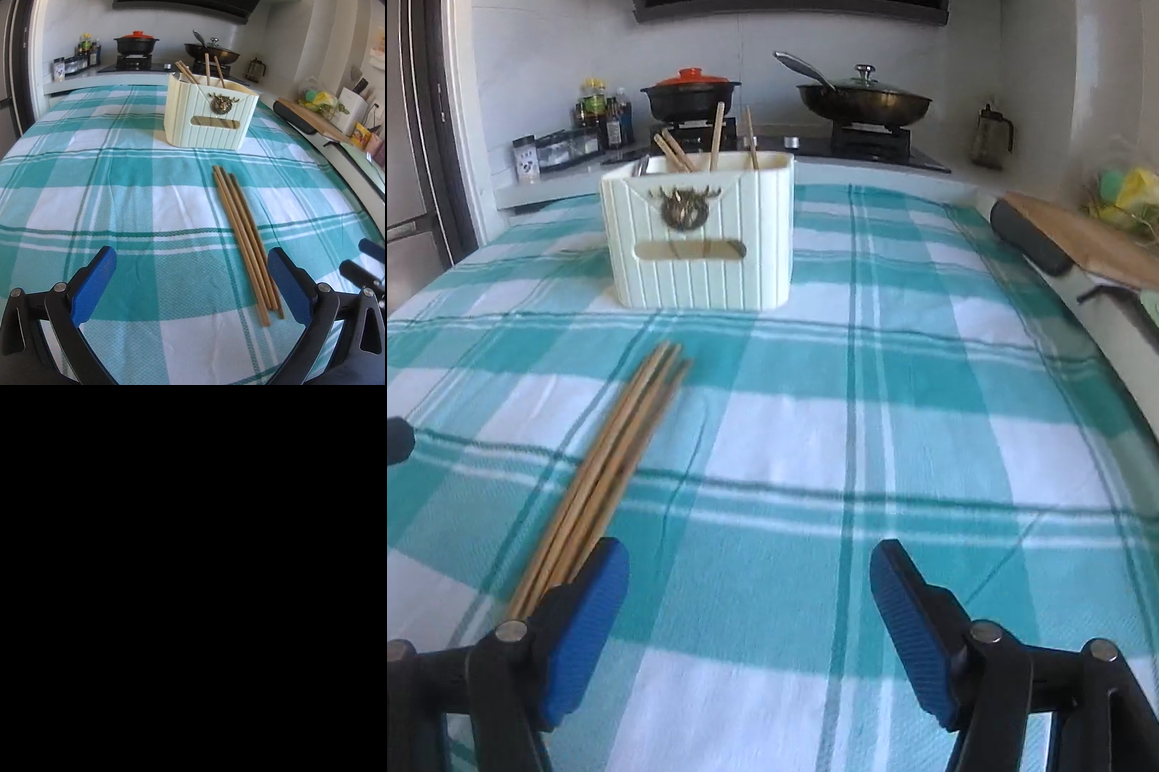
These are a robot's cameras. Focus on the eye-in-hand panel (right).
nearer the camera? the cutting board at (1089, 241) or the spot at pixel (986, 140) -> cutting board at (1089, 241)
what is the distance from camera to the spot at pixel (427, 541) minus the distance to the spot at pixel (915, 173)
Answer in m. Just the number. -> -0.548
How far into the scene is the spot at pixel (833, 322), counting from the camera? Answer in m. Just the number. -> 0.366
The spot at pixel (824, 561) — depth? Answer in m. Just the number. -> 0.192
